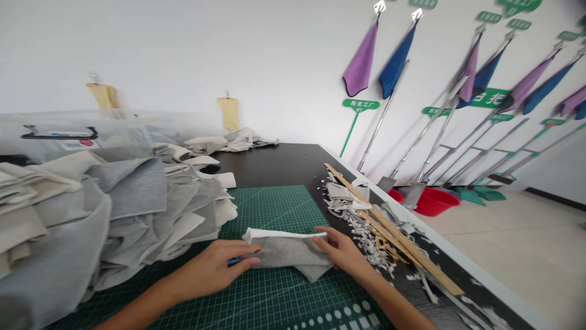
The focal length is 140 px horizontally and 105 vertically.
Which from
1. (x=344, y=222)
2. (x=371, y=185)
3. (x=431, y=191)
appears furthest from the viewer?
(x=431, y=191)

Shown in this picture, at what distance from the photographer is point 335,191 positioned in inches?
21.43

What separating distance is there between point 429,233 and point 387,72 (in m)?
1.227

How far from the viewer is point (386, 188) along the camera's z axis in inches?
56.12

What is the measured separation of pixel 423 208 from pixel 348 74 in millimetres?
1927

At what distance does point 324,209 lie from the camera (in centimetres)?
47.2

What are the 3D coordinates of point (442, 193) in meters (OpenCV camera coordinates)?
(1.622, 0.423, 1.491)

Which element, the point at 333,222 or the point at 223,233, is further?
the point at 333,222

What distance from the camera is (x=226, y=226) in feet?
1.242

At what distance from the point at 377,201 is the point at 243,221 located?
0.482m

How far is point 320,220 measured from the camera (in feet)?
1.377

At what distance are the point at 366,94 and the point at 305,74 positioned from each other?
508 millimetres

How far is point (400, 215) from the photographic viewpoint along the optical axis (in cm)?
44.5

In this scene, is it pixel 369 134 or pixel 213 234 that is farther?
pixel 369 134

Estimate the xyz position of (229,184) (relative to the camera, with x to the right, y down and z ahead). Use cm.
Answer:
(-22.6, 10.0, 52.9)

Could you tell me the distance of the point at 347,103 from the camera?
1114mm

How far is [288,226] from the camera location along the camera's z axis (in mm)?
390

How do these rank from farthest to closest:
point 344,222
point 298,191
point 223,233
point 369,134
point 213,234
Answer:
point 369,134 → point 298,191 → point 344,222 → point 223,233 → point 213,234

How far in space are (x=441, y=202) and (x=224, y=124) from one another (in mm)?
2383

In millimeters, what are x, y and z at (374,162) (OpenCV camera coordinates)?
(864, -24, 1432)

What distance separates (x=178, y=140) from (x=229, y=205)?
0.857 meters

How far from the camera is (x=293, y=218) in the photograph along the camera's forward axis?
0.419m

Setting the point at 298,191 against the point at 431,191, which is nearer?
the point at 298,191
